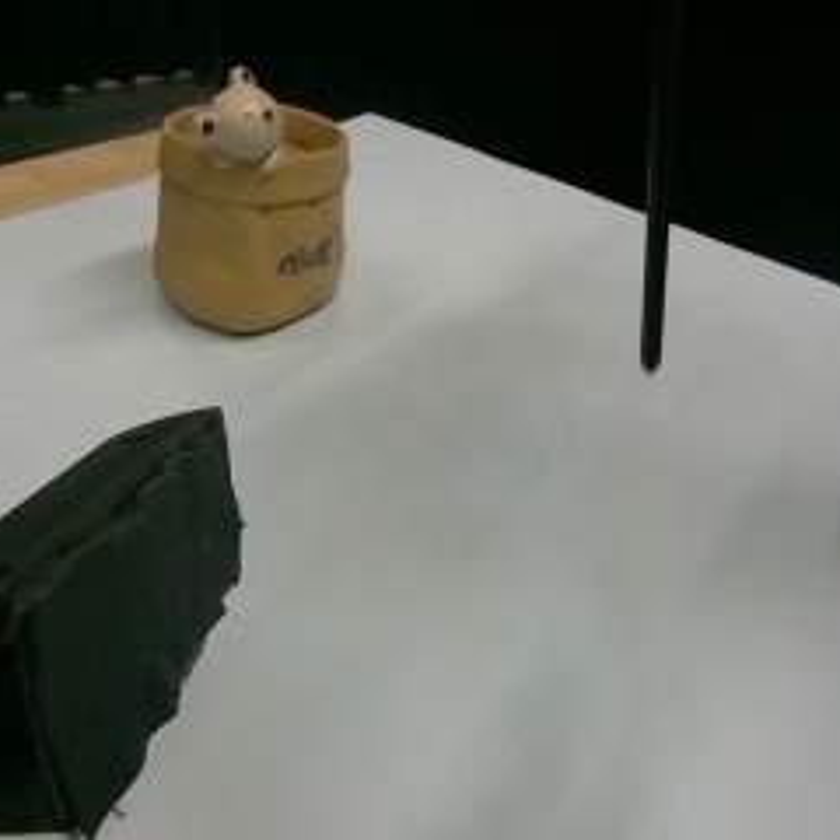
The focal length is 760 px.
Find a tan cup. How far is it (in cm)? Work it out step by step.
Pixel: (250, 236)
Opposite edges: (160, 214), (342, 222)
Apparent size = sqrt((342 - 160)**2 + (222 - 214)**2) = 182 px
Real size ~ 7.4 cm
Distance from the camera = focal length * real size / apparent size = 760 * 7.4 / 182 = 30.9 cm
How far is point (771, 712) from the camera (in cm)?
23.3
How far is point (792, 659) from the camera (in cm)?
25.1
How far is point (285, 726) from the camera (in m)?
0.20
